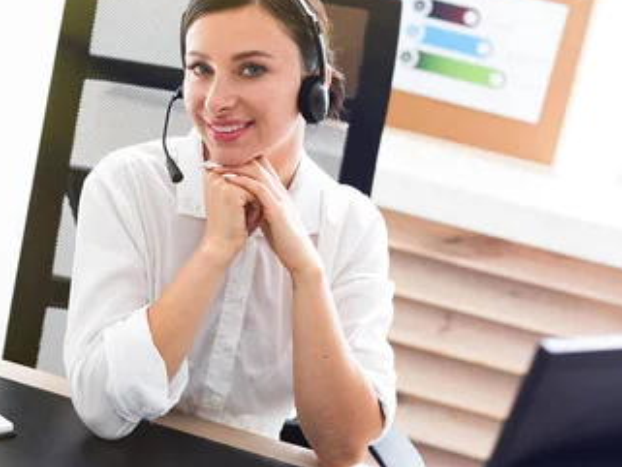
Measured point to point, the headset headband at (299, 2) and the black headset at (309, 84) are 0.09 m apart.
